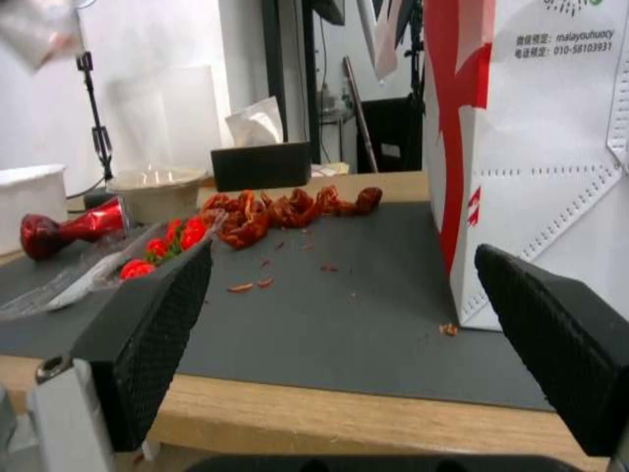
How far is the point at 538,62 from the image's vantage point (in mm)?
209

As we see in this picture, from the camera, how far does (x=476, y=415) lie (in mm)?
196

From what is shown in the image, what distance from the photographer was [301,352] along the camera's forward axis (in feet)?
0.859

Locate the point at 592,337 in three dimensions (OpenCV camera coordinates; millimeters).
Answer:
(64, 17, 72)

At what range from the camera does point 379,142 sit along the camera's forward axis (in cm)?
275.1

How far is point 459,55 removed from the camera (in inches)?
9.79

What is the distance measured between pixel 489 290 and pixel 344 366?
0.482 ft

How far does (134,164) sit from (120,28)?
27.4cm

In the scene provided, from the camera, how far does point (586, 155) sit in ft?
0.706

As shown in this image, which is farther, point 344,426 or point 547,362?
point 344,426

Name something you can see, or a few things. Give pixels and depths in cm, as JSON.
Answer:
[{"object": "bag", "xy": [550, 131], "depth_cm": 21.6}, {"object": "red wrapper", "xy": [72, 229], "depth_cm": 48.9}]

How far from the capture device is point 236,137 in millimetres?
783

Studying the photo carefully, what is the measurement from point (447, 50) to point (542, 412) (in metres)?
0.221

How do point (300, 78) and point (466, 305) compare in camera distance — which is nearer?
point (466, 305)

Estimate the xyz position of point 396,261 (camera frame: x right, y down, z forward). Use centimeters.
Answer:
(9.7, 2.3, 38.3)

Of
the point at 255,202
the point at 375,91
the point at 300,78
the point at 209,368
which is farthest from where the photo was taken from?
the point at 375,91

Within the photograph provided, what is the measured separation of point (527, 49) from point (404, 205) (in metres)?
0.358

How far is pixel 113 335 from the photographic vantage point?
74 millimetres
